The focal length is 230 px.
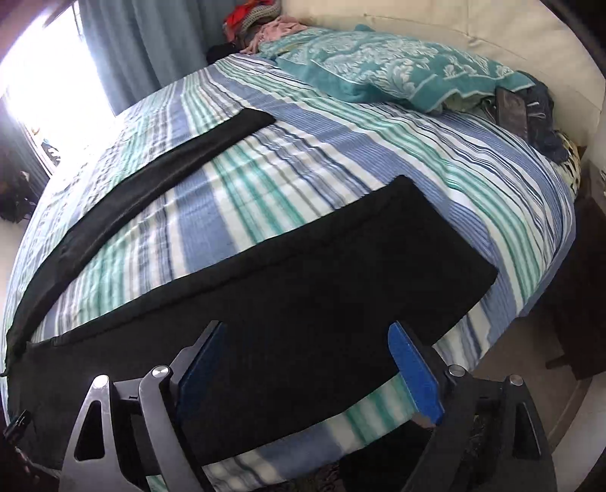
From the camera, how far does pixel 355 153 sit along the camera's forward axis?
0.26m

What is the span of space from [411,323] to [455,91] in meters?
0.38

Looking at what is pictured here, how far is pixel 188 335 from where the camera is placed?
16.0 centimetres

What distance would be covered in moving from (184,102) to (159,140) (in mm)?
316

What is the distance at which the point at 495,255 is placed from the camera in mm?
159

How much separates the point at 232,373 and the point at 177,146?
453 millimetres

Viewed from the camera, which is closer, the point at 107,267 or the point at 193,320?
the point at 193,320

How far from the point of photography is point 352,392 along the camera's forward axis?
0.13 metres

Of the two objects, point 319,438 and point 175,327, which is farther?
point 175,327

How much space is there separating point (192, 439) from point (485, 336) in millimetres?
247

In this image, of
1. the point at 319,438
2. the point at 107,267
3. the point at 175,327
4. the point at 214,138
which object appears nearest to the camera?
the point at 319,438

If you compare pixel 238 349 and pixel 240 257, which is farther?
pixel 240 257

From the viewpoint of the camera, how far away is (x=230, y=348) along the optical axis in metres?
0.15

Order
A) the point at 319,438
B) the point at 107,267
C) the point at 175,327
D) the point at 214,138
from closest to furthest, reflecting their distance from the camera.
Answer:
1. the point at 319,438
2. the point at 175,327
3. the point at 107,267
4. the point at 214,138

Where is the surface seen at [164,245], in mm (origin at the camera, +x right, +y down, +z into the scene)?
(-157, -16, 226)

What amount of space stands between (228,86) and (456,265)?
32.61 inches

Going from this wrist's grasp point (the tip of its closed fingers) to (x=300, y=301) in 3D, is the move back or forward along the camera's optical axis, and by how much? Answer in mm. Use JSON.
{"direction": "forward", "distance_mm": 34}

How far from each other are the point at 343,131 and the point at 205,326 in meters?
0.30

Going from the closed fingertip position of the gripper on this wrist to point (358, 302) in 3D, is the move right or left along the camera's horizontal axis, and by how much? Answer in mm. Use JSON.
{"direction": "right", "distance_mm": 35}

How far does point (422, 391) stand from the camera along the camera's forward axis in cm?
6.9

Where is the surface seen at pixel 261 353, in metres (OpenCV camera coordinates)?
(-0.030, 0.064, 0.148)

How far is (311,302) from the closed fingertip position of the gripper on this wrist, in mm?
33

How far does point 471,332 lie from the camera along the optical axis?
145 mm

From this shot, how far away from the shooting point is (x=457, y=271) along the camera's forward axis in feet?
0.48

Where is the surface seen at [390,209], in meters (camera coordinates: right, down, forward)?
(0.072, -0.043, 0.184)

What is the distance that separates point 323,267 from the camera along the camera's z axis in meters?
0.17

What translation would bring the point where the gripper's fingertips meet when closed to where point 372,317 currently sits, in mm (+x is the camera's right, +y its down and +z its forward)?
(44, 2, 19)
